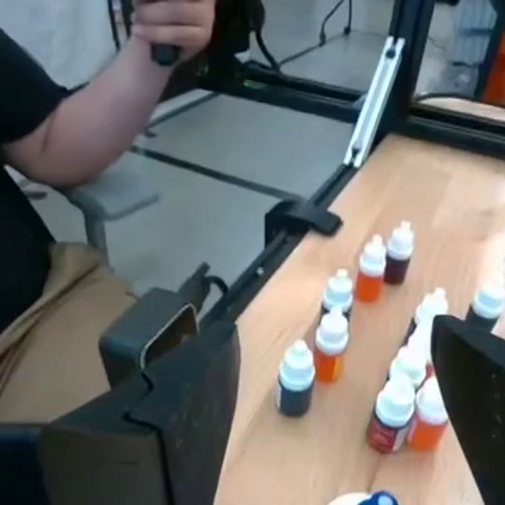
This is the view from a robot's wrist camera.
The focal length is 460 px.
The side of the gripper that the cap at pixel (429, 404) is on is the right.
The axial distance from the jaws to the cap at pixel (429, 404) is 0.08 m.
